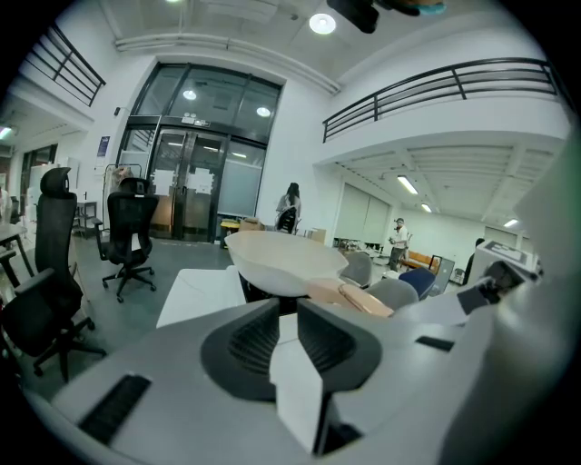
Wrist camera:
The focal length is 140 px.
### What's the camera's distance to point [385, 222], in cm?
Approximately 501 cm.

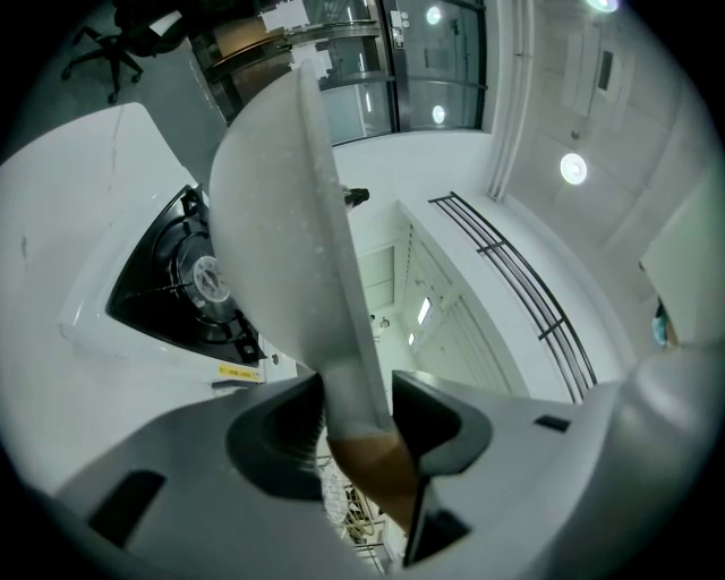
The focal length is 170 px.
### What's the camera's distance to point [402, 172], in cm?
Approximately 255 cm.

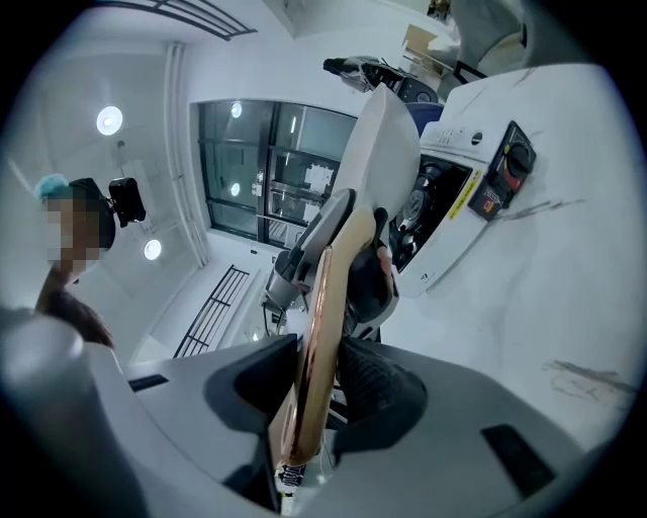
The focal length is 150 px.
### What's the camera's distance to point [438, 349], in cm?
Approximately 20 cm.

